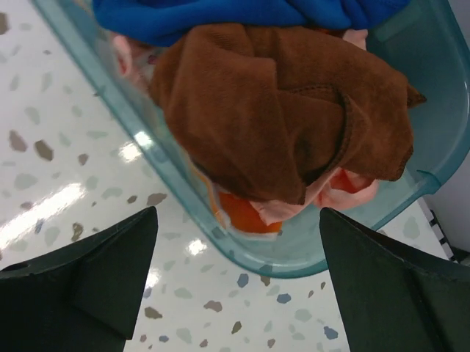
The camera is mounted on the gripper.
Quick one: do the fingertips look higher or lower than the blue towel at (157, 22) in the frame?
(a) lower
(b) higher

(a)

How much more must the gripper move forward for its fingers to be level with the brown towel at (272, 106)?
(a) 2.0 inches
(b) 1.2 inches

(a)

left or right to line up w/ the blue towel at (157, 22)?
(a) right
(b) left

(b)

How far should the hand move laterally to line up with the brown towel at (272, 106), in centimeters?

1.9 centimeters right

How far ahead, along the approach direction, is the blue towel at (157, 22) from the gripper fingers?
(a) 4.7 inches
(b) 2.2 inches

(a)

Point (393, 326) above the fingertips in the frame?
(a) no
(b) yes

(a)

